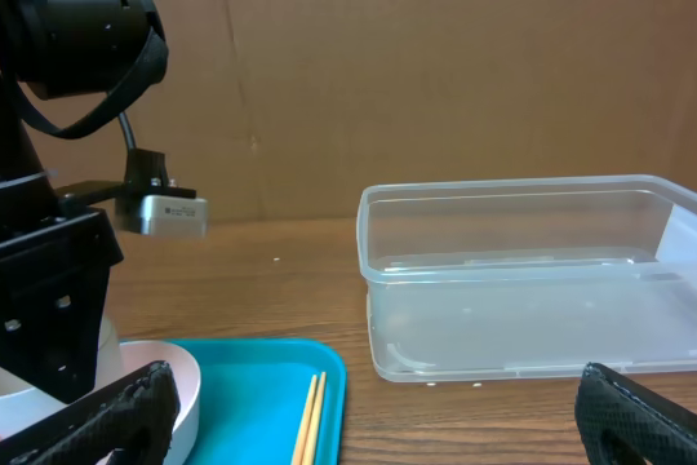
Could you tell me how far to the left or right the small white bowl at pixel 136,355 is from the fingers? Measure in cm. 17.5 centimeters to the left
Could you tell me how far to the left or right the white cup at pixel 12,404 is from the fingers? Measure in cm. 18.5 centimeters to the left
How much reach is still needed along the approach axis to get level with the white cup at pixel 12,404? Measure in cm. 8.3 centimeters
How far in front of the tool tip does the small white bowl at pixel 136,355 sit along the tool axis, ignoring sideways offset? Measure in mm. 165 millimeters
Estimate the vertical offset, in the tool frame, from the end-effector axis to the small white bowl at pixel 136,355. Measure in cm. 13.7 centimeters down
